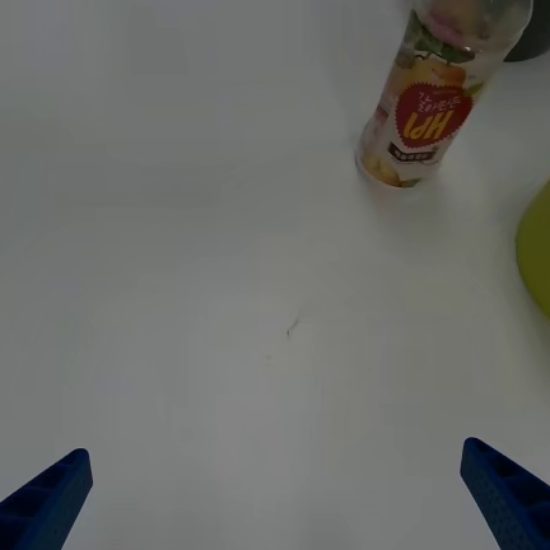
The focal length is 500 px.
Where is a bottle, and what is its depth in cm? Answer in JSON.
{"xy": [447, 59], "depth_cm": 28.5}
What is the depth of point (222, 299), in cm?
35.2
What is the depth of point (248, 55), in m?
0.438
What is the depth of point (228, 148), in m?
0.398
